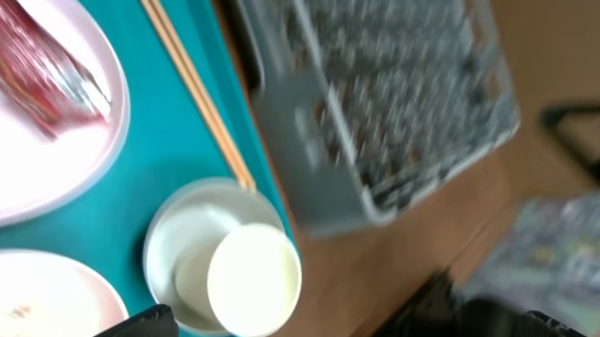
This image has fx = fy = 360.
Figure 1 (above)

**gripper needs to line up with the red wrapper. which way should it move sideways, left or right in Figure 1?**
left

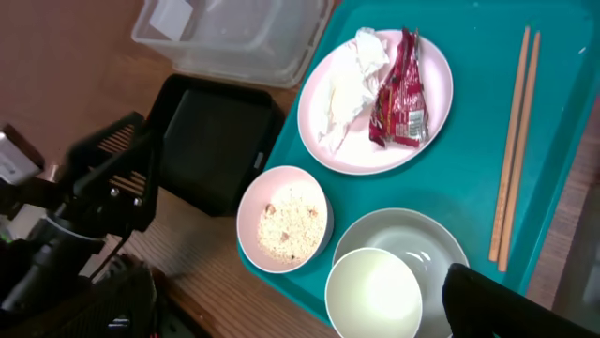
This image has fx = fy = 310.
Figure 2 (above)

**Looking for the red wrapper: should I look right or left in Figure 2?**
right

